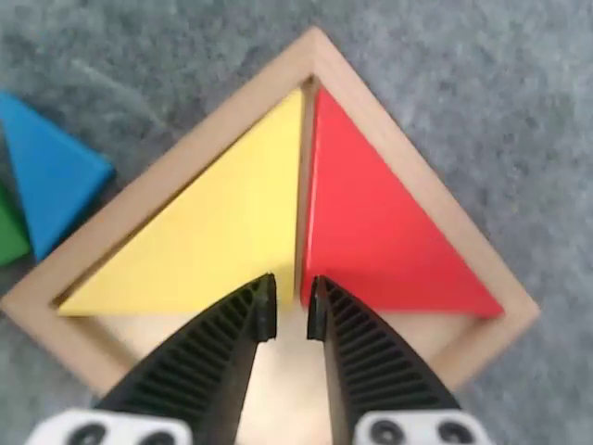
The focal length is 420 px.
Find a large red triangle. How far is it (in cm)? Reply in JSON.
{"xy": [373, 240], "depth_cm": 13.3}
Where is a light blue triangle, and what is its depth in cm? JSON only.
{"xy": [60, 173], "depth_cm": 12.0}
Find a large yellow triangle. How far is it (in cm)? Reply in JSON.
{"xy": [227, 232], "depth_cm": 13.1}
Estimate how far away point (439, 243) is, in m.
0.14
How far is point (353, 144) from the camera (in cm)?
13.0
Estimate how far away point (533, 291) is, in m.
0.15
